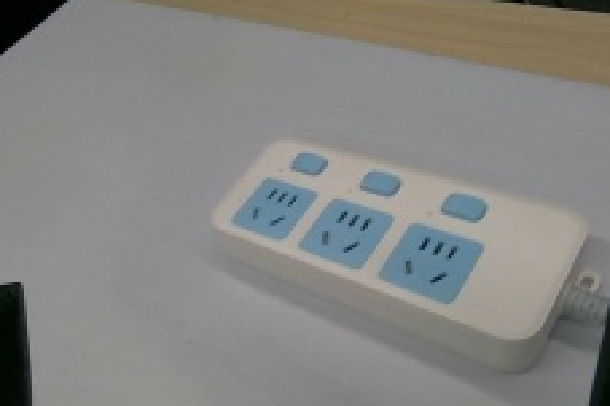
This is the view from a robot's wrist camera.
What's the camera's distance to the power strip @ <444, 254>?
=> The camera is separated from the power strip @ <444, 254> by 248 mm.
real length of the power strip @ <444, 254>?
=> At its longest, the power strip @ <444, 254> measures roughly 164 mm.
